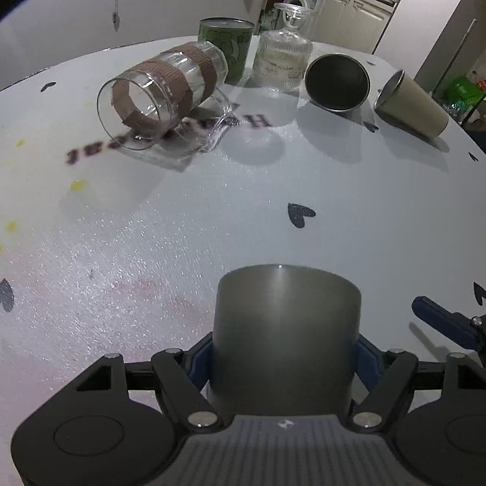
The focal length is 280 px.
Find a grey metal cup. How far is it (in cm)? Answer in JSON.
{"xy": [287, 329], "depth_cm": 10.2}
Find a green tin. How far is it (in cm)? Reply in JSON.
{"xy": [228, 45], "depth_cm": 24.9}
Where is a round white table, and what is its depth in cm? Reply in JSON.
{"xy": [249, 209], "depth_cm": 20.9}
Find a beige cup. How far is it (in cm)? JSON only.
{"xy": [412, 104], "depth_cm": 30.9}
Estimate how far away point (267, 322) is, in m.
0.103
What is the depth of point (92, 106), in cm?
22.6
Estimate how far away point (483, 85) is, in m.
1.148
